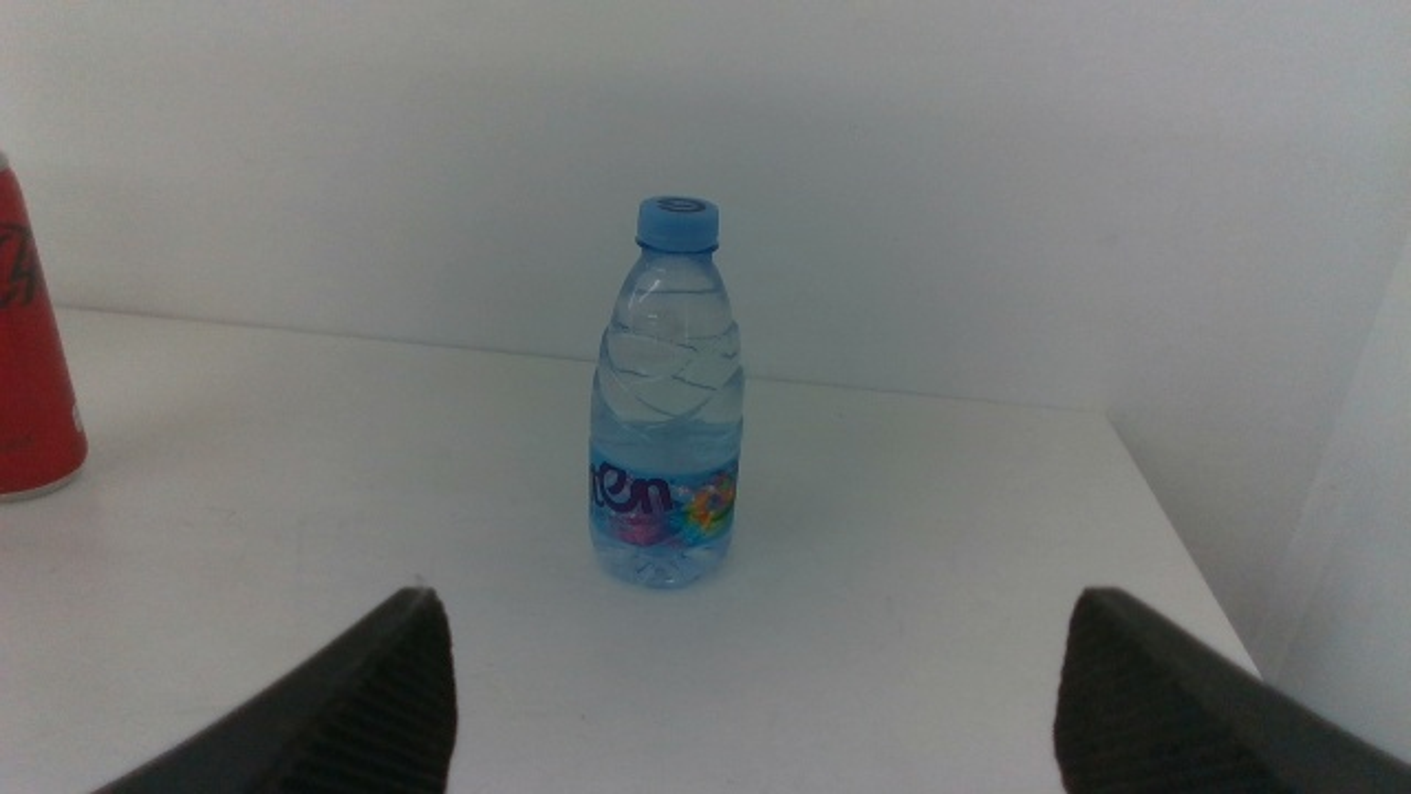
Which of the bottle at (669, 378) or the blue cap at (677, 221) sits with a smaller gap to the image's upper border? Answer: the blue cap
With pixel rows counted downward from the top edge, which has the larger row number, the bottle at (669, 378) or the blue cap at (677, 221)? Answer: the bottle
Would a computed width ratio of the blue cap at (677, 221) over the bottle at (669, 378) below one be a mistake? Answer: no
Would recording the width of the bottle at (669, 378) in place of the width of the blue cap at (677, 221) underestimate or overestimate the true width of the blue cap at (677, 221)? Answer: overestimate
